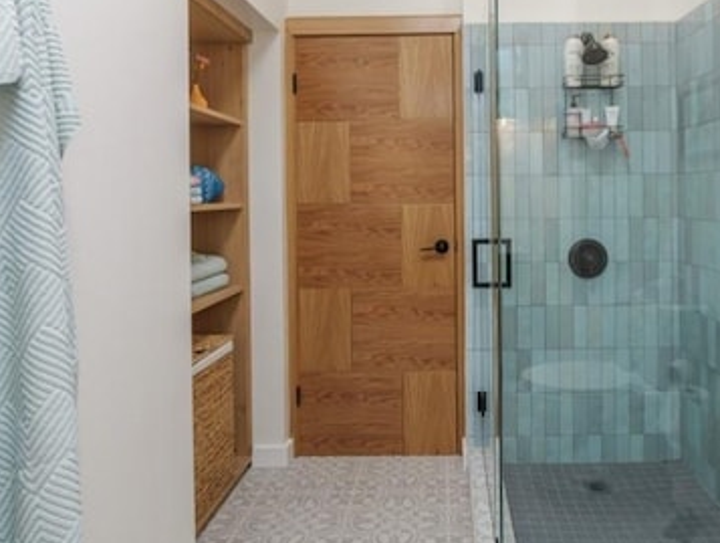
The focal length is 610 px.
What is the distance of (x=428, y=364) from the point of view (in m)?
2.85

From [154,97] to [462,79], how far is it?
1.46 metres

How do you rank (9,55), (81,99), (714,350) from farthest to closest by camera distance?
1. (714,350)
2. (81,99)
3. (9,55)

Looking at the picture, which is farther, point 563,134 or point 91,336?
point 563,134

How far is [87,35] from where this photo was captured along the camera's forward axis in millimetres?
1290

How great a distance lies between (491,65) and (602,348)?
3.78 feet

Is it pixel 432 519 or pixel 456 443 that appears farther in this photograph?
pixel 456 443

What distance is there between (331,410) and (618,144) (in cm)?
173

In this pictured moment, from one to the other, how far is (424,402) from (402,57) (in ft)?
5.14

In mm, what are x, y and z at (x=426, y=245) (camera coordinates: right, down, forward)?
(312, -124, 2769)

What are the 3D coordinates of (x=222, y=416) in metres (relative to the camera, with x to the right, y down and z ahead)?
(-0.51, 0.55, 2.56)

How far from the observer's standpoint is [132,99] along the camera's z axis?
1469 mm

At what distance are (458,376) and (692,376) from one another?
104 cm

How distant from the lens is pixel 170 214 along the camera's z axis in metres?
1.68

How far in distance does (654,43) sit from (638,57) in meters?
0.07

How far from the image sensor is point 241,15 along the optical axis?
7.78ft

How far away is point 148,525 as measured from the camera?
1.63 metres

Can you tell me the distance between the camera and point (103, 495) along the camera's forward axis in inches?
56.3

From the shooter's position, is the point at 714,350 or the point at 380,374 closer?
the point at 714,350

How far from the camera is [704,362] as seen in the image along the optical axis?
79.8 inches

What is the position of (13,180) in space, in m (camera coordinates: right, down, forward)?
(-0.53, -0.15, 1.04)

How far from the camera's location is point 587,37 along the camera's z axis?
6.74ft

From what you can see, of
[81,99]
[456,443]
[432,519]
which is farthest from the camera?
[456,443]
